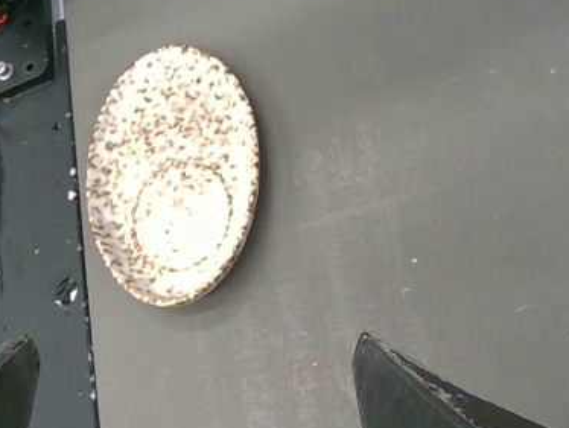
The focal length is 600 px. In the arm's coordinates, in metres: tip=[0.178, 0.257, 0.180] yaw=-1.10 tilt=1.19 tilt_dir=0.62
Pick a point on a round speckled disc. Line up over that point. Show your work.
Round speckled disc: pixel (174, 160)
Spot straight below the gripper: (318, 403)
Error right in the picture ~ -0.080 m
Error up in the picture ~ 0.147 m
Picture right, in the arm's axes = (cos(yaw), sin(yaw)) = (cos(-1.10), sin(-1.10)) = (0.454, -0.891)
Picture up, in the arm's axes = (-sin(yaw), cos(yaw)) = (0.891, 0.454)
Move = error right * picture right + error up * picture up = -0.080 * (0.454, -0.891) + 0.147 * (0.891, 0.454) = (0.095, 0.138) m
Target = tip + move = (0.178, 0.257) + (0.095, 0.138) = (0.273, 0.395) m
Distance to move = sqrt(0.095**2 + 0.138**2) = 0.168 m
Lined up before the move (within 0.02 m)? 0.168 >= 0.02, so no
